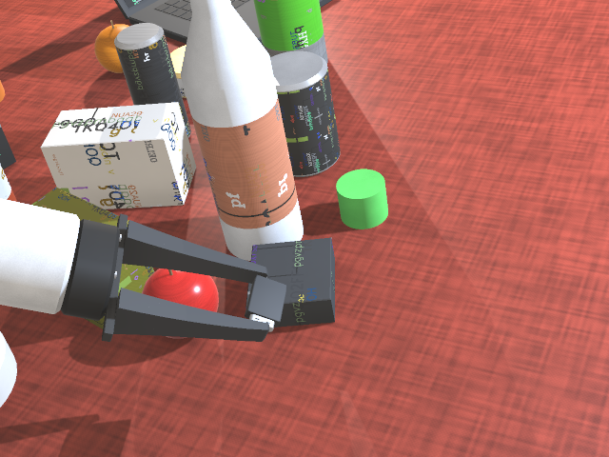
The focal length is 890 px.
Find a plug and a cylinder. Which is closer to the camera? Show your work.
Plug: pixel (265, 301), depth: about 63.4 cm
Cylinder: pixel (363, 199), depth: about 82.1 cm
Comparison: 63.4 < 82.1
Closer to the camera: plug
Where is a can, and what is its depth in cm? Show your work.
Pixel: (306, 111)
Edge pixels: (296, 52), (320, 172)
Size in pixels = sqrt((320 - 296)^2 + (172 - 52)^2) = 122 px
Actual size: about 12.4 cm
Distance = focal length * actual size / size in pixels = 890 * 12.4 / 122 = 90.5 cm
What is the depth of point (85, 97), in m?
1.12
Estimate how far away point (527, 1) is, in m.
1.14
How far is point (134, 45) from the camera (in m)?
0.92
